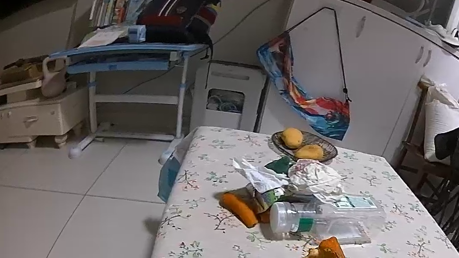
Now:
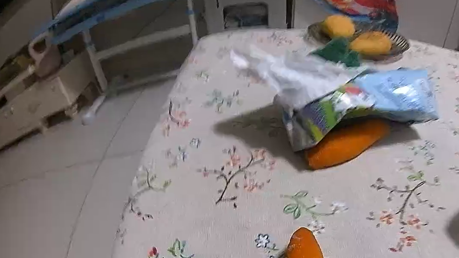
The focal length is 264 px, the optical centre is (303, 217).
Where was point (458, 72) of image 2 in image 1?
[371, 173]
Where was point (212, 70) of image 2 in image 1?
[209, 156]
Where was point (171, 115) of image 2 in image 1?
[187, 180]
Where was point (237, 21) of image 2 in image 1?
[217, 103]
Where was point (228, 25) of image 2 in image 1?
[209, 106]
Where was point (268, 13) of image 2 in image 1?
[244, 103]
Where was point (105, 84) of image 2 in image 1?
[95, 126]
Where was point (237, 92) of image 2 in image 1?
[225, 176]
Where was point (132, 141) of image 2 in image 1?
[113, 188]
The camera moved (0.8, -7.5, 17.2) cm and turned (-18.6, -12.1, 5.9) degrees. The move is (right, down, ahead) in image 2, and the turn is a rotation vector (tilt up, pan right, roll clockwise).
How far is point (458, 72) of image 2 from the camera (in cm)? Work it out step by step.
In image 1: (371, 173)
Lens distortion: too large to triangulate
Depth by eye: about 31.6 cm
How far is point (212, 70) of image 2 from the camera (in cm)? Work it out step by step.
In image 1: (209, 156)
Lens distortion: too large to triangulate
Depth by eye: about 25.6 cm
